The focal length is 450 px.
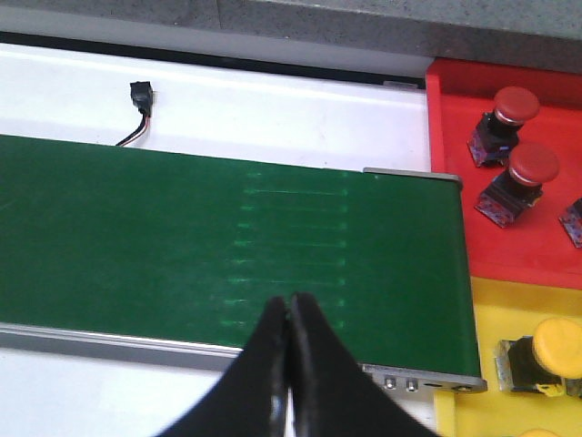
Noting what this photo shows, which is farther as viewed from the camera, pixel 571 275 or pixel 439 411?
pixel 571 275

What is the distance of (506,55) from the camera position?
1.423 feet

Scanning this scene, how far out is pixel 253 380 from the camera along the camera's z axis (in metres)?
0.075

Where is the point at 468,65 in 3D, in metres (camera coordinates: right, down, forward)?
(0.182, -0.144, 0.454)

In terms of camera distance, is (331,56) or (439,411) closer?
(439,411)

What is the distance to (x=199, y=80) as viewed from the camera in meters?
0.500

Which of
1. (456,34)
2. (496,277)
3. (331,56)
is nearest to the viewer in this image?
(496,277)

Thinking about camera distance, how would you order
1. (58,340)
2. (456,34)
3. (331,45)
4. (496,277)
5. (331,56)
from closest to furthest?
(58,340) → (496,277) → (456,34) → (331,45) → (331,56)

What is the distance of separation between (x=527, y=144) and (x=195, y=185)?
266mm

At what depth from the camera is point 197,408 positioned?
0.067 meters

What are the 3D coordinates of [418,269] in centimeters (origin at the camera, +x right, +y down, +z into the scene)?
(9.2, 4.3, 31.4)

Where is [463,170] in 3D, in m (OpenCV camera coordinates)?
(0.172, -0.037, 0.442)

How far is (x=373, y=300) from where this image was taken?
0.989 feet

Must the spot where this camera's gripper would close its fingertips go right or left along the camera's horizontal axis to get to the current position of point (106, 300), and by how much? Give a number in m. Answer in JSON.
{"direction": "left", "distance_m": 0.122}

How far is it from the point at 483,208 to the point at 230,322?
258 millimetres

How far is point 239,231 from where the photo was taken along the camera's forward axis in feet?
1.068

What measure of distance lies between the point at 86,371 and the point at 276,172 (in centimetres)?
20.8

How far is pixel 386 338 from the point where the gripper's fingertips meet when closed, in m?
0.190

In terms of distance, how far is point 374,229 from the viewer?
0.329m

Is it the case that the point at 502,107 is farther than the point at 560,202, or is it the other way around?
the point at 560,202

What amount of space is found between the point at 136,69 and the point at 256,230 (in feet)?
0.947

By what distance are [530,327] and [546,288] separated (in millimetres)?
35

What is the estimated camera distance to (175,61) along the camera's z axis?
51.5cm

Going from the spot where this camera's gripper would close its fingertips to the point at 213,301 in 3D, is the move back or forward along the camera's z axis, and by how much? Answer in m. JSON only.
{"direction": "forward", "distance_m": 0.181}

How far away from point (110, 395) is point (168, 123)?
26.3 cm

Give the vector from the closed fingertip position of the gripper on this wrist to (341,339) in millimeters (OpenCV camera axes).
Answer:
(31, 52, 172)

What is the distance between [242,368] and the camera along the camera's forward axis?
79mm
